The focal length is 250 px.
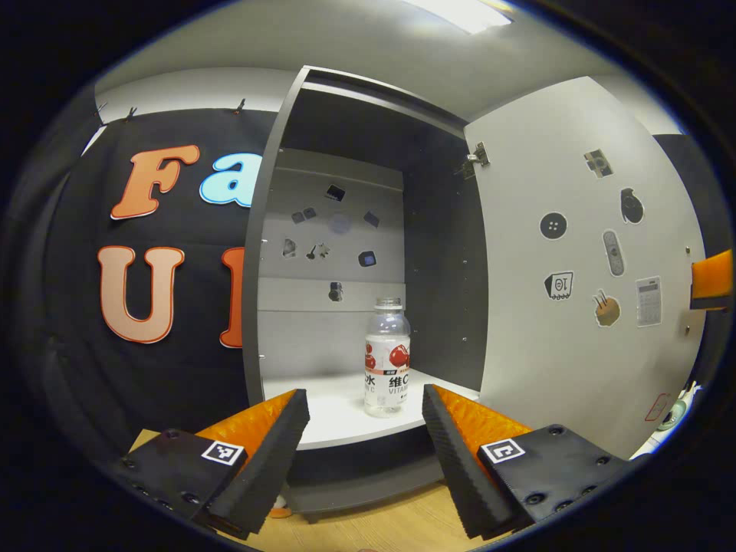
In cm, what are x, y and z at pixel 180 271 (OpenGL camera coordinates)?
(-51.4, 1.4, -52.3)

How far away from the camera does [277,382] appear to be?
45.0 cm

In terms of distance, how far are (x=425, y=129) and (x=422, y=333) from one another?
1.689ft

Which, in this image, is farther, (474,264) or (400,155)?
(400,155)

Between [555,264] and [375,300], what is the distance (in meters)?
0.409

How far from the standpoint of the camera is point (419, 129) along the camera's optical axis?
16.49 inches

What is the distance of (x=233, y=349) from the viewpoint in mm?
555

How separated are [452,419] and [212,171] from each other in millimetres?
892

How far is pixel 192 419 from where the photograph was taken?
0.460 m

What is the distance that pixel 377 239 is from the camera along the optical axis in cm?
62.4

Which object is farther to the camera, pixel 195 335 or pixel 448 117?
pixel 195 335

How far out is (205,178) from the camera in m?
0.598

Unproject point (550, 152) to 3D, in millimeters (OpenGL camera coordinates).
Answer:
(281, 216, -246)

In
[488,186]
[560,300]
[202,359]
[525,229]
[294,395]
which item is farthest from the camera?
[202,359]

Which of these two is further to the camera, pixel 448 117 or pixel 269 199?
pixel 269 199

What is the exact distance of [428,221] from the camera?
55.8 cm

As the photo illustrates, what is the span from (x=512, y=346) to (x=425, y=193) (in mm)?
453

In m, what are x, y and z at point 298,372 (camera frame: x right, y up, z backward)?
(-0.159, -0.254, -0.503)

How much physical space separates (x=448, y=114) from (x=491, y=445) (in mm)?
593

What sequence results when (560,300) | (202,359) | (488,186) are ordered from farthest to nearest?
(202,359) → (488,186) → (560,300)

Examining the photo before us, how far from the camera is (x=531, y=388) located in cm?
26.2

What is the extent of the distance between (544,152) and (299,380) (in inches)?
26.56

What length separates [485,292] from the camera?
0.388 m
